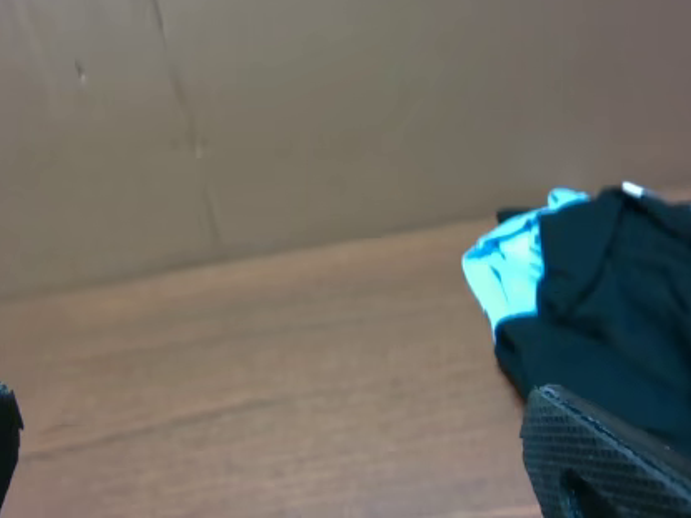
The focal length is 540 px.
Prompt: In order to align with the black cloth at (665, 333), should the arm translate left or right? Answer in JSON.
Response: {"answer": "right"}

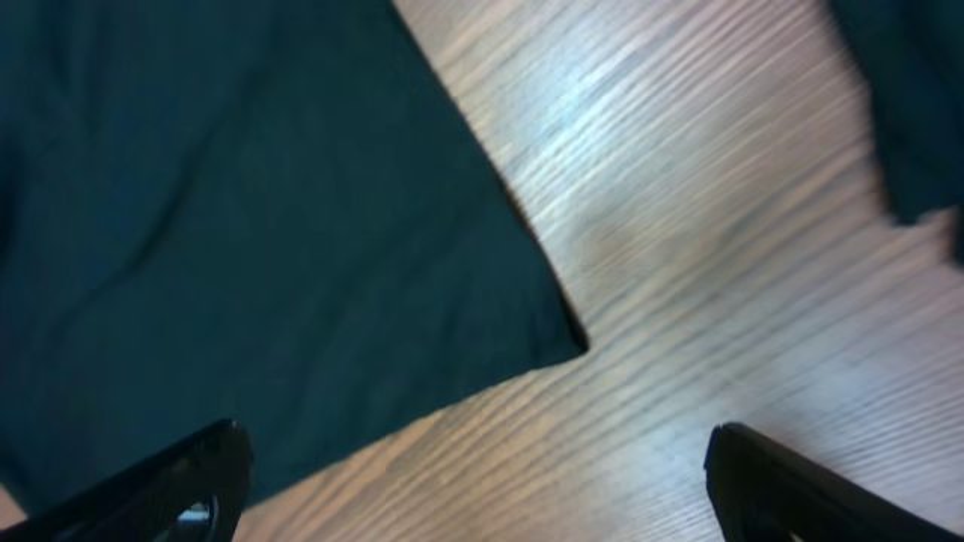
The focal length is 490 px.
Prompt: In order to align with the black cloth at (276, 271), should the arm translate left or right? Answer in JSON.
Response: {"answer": "left"}

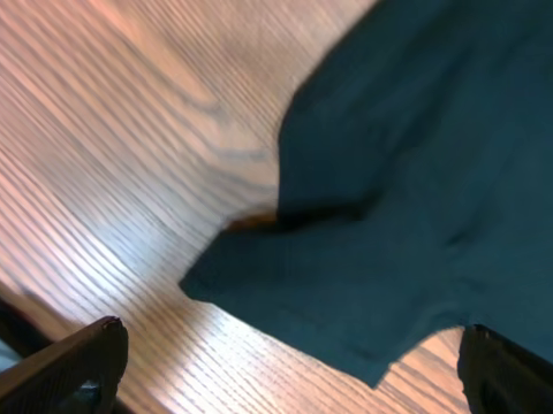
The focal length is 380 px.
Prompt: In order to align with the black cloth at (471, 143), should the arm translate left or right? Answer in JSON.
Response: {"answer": "right"}

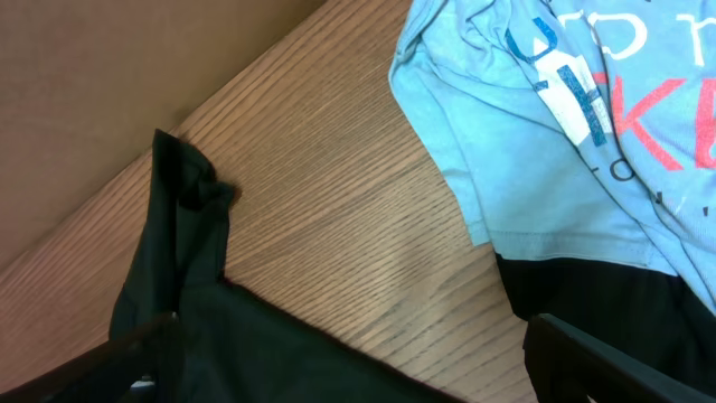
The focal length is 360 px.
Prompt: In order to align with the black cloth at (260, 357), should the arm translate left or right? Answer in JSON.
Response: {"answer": "left"}

